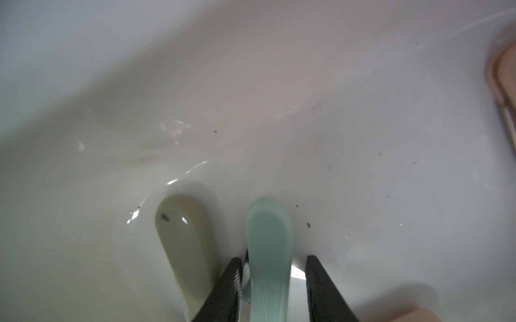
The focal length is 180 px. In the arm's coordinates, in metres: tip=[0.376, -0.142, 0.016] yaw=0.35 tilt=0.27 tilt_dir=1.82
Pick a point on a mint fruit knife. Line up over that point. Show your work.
Mint fruit knife: pixel (269, 237)
Where the gripper would land: (266, 263)
Gap right in the picture ≈ 0.001 m
Gap up in the picture ≈ 0.021 m
Picture right, in the arm's axes = (cos(yaw), sin(yaw)) = (cos(0.35), sin(0.35)) = (0.939, 0.343)
Picture up, in the arm's axes = (-sin(yaw), cos(yaw)) = (-0.343, 0.939)
Move = gap right × picture right + gap up × picture up = 0.001 × (0.939, 0.343) + 0.021 × (-0.343, 0.939) = (-0.006, 0.020) m
New position = tip + move = (0.376, -0.142) + (-0.006, 0.020) = (0.370, -0.122) m
Distance to move = √((-0.006)² + 0.020²) = 0.021 m
Lined up before the move (within 0.02 m)? 0.021 ≥ 0.02, so no
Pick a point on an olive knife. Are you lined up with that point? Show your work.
Olive knife: pixel (184, 237)
Where the gripper would land: (266, 263)
Gap right in the picture ≈ -0.036 m
Gap up in the picture ≈ 0.022 m
Picture right, in the arm's axes = (cos(yaw), sin(yaw)) = (cos(0.35), sin(0.35)) = (0.939, 0.343)
Picture up, in the arm's axes = (-sin(yaw), cos(yaw)) = (-0.343, 0.939)
Move = gap right × picture right + gap up × picture up = -0.036 × (0.939, 0.343) + 0.022 × (-0.343, 0.939) = (-0.041, 0.008) m
New position = tip + move = (0.376, -0.142) + (-0.041, 0.008) = (0.335, -0.134) m
Distance to move = √((-0.041)² + 0.008²) = 0.042 m
Lined up (within 0.02 m)? 0.042 ≥ 0.02, so no
